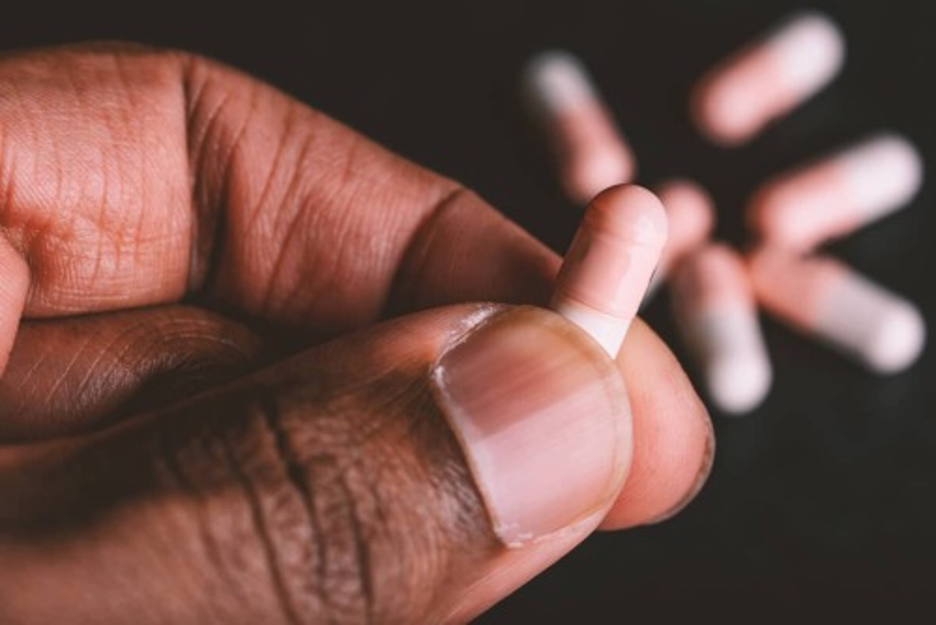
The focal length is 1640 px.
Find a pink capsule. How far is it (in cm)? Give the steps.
Location: (839, 309)
Edge pixels: (751, 262), (921, 348)
Span in the image = √((921 - 751)² + (348 - 262)²) = 191 px
Physical span ≈ 1.7 cm
Distance from the camera = focal length × physical span / span in the image = 1640 × 1.7 / 191 = 14.6 cm
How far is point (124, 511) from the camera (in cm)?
8.0
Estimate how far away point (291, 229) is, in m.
0.107
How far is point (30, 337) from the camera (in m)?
0.100
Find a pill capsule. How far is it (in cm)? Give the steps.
Location: (837, 193)
Edge pixels: (753, 229), (920, 159)
Span in the image = √((920 - 753)² + (229 - 159)²) = 181 px
Physical span ≈ 1.7 cm
Distance from the camera = focal length × physical span / span in the image = 1640 × 1.7 / 181 = 15.4 cm
